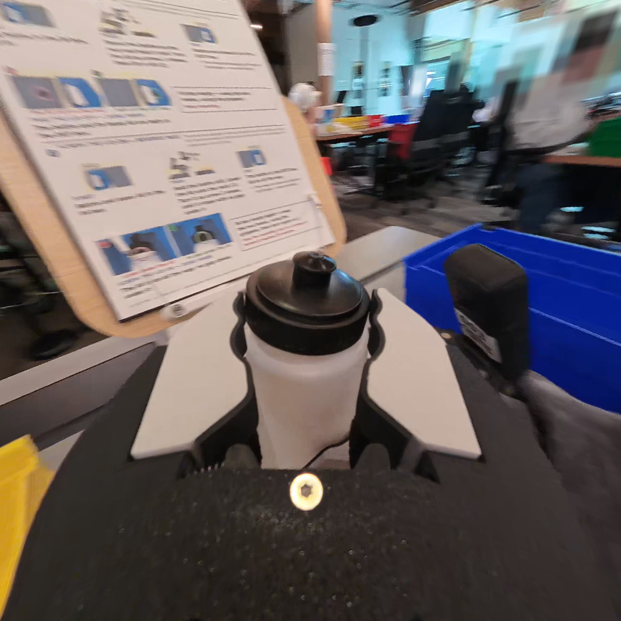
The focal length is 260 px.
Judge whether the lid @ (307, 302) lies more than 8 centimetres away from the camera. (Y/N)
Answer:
Y.
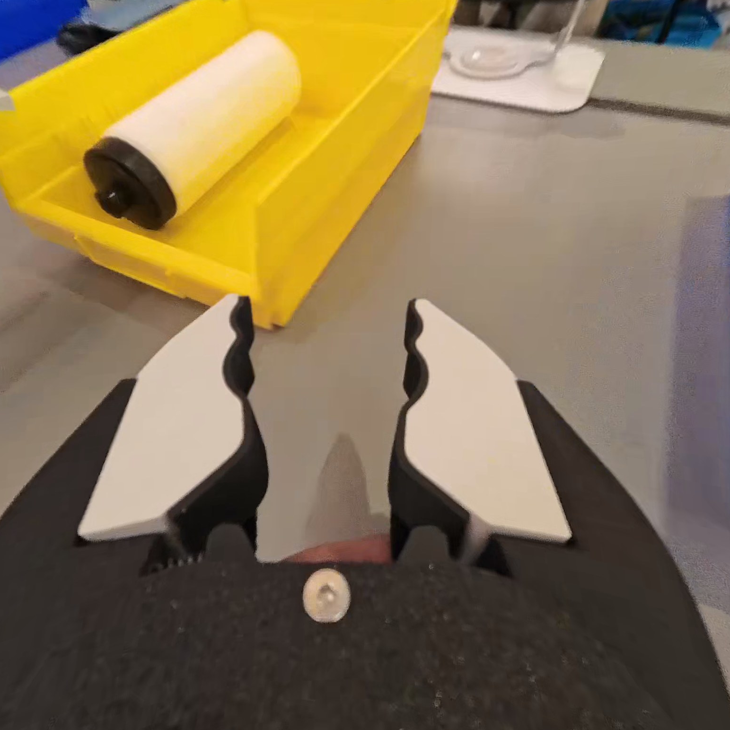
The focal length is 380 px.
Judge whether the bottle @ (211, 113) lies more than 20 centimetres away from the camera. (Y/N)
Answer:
Y.
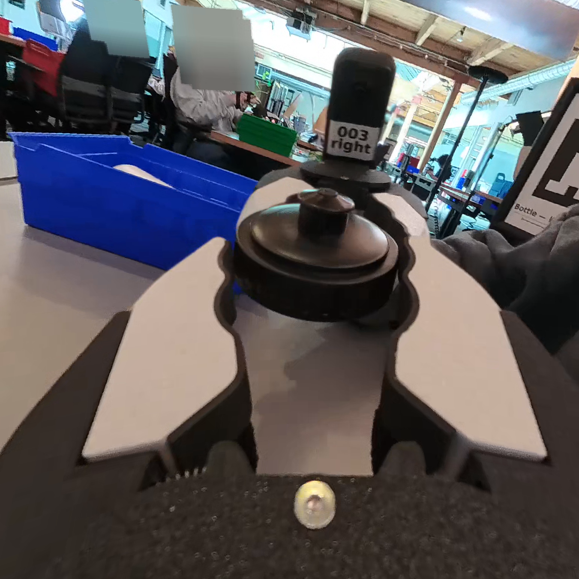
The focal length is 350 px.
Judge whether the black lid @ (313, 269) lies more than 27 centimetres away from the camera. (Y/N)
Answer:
N.
